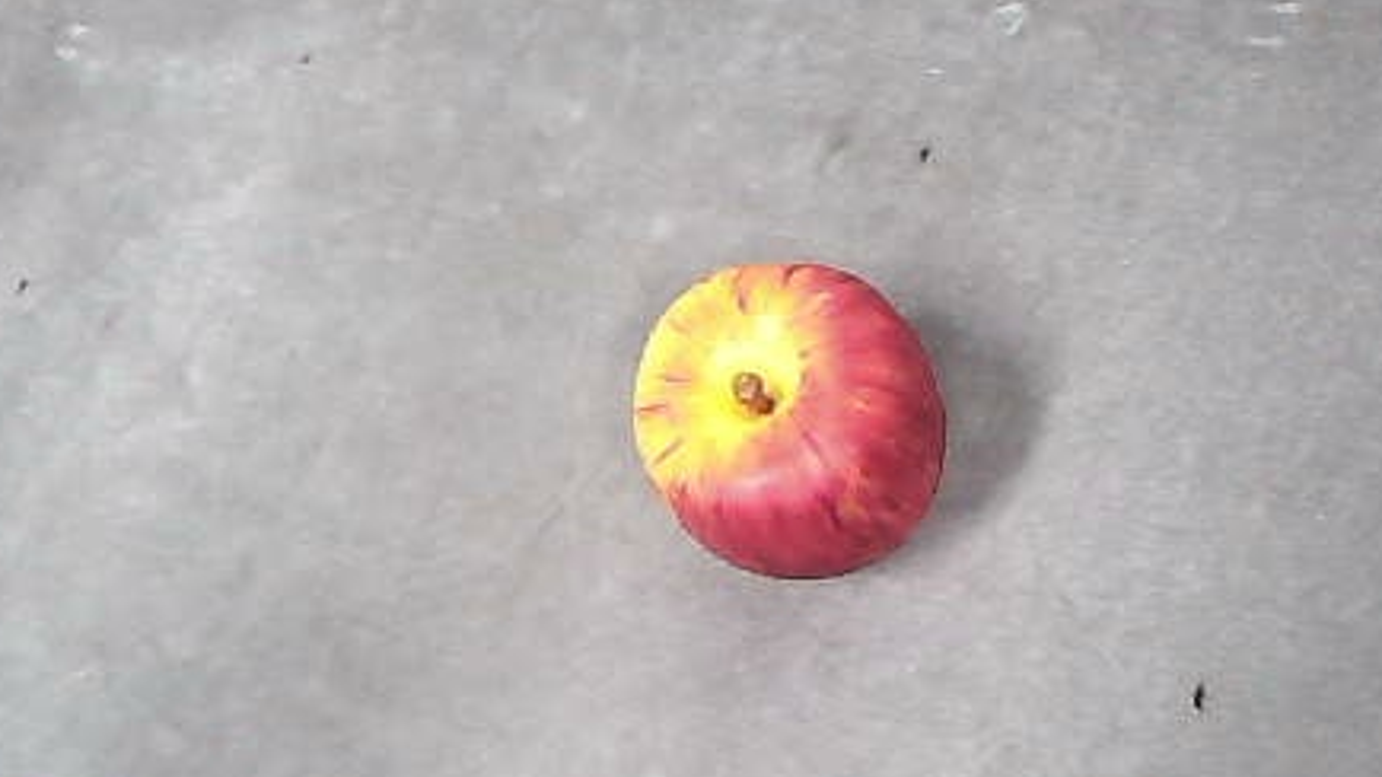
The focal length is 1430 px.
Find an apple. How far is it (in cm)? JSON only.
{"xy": [788, 421], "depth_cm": 30.8}
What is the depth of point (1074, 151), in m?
0.379
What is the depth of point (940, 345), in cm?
37.2
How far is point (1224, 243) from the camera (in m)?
0.357
